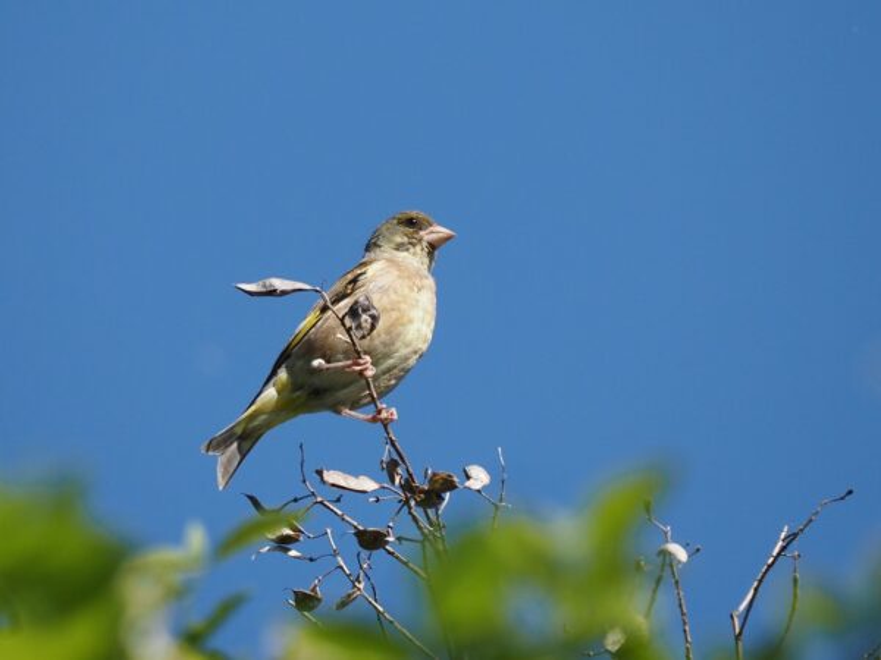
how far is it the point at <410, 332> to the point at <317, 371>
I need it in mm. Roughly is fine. 52
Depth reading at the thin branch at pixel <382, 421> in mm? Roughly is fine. 571
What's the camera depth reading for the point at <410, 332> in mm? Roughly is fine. 826
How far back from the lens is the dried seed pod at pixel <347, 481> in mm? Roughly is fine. 592
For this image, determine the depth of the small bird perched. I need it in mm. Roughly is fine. 818
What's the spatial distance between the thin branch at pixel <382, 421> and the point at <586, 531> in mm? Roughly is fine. 232
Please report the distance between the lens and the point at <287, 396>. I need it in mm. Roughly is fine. 820
